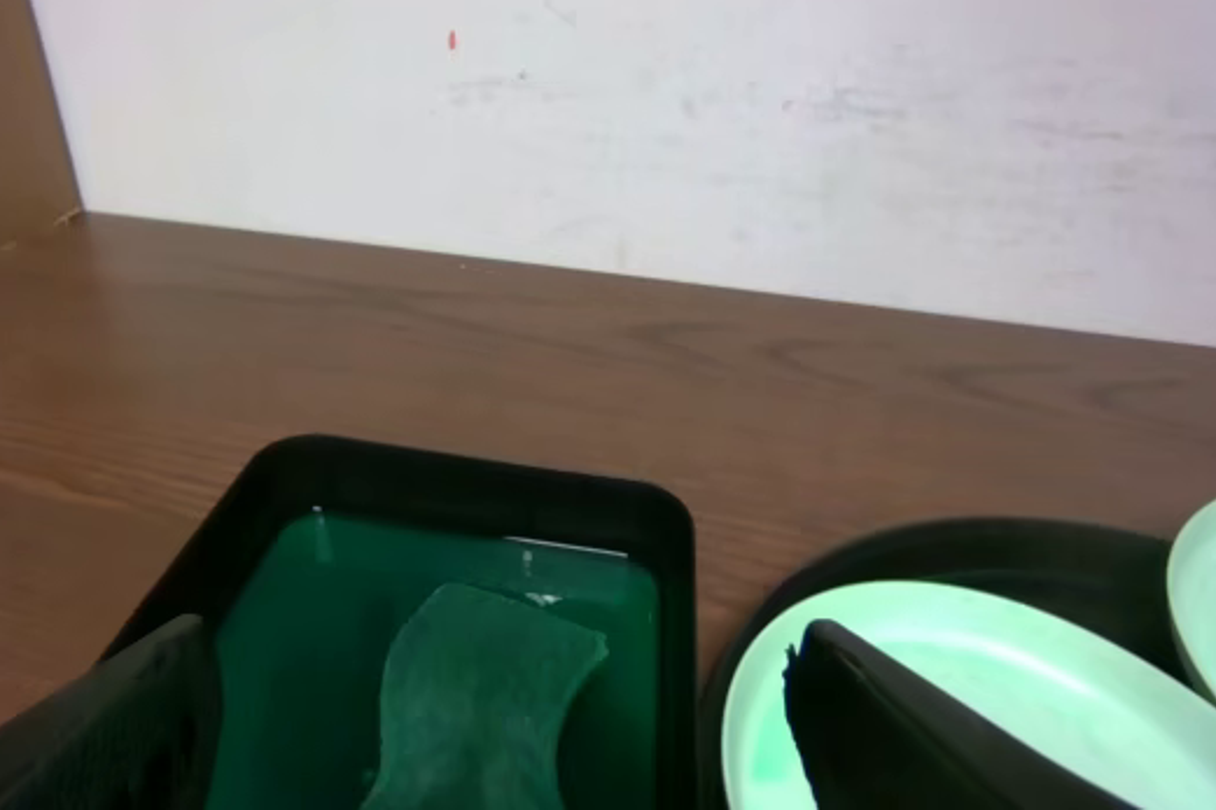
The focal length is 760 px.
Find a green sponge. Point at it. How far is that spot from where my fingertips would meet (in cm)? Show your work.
Where the fingertips would meet: pixel (501, 659), depth ≈ 9.5 cm
Green sponge: pixel (488, 668), depth ≈ 25.4 cm
Ahead = object depth - fingertip depth = 25.4 - 9.5 = 15.9 cm
Right of the fingertips ≈ -0.6 cm
Down from the fingertips ≈ 5.9 cm
Distance = sqrt(ahead^2 + right^2 + down^2) = sqrt(15.9^2 + (-0.6)^2 + 5.9^2) = 17.0 cm
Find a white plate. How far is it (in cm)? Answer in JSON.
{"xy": [1210, 552], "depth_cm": 30.8}
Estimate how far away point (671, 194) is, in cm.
57.1
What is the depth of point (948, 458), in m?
0.42
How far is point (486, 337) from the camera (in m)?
0.52
